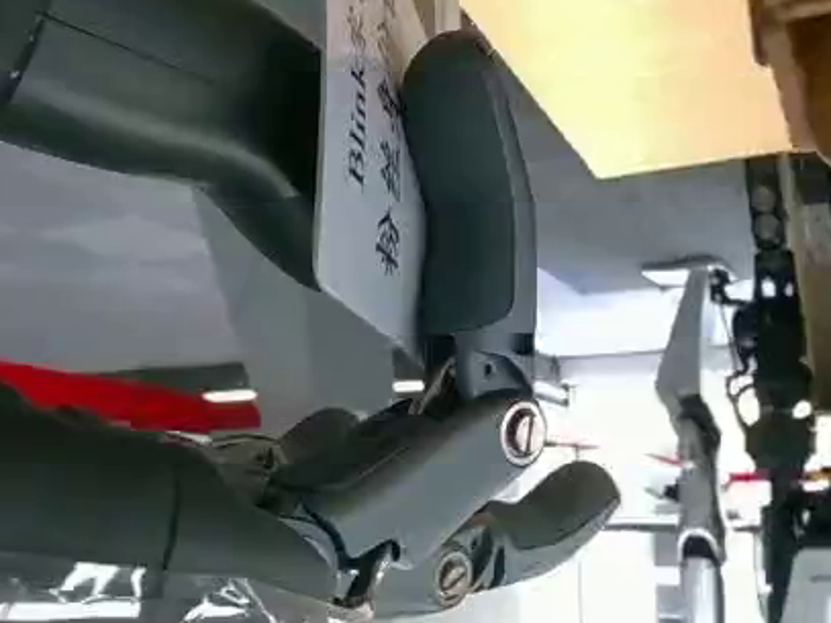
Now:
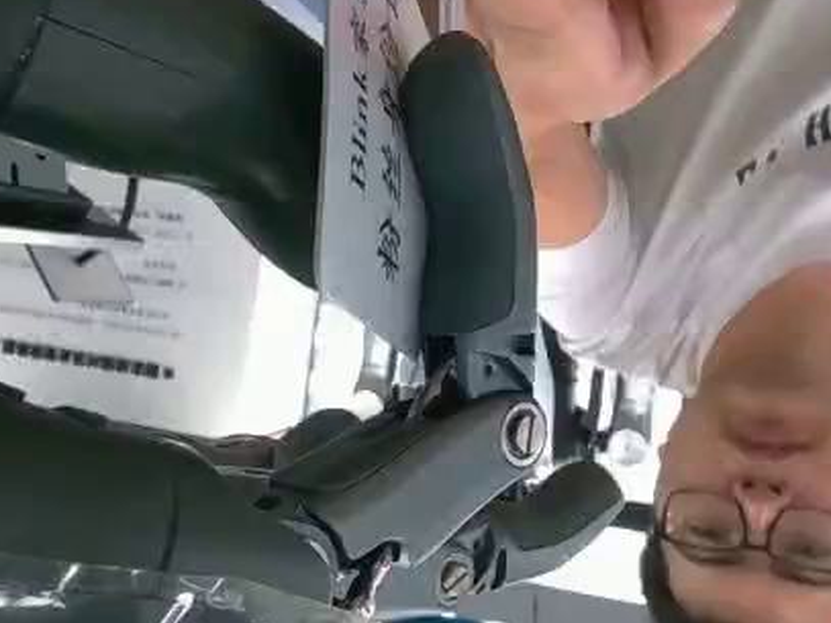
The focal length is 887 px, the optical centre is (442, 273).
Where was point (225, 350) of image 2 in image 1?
[496, 612]
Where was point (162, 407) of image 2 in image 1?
out of view
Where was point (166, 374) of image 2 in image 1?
out of view
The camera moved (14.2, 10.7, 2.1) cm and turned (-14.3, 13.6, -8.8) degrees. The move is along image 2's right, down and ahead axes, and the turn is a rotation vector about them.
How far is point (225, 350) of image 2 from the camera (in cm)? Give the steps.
Match in image 1: (496, 612)
Lens distortion: small
Corrected for the turn = (496, 612) rotated by (14.3, -13.6, 8.8) degrees = (252, 368)
Shift in x = 252 - 225 = 27 px
Pixels from centre = 252 - 442 = -190 px
Depth = (focal length * move right - pixels from centre * move ahead) / shift = (887 * 14.2 - (-190) * 2.1) / 27 = (12595.4 - (-399)) / 27 = 12994.4 / 27 = 481.3 cm
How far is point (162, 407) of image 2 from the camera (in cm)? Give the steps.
Match in image 1: out of view, so can't triangulate
Depth: about 481.5 cm
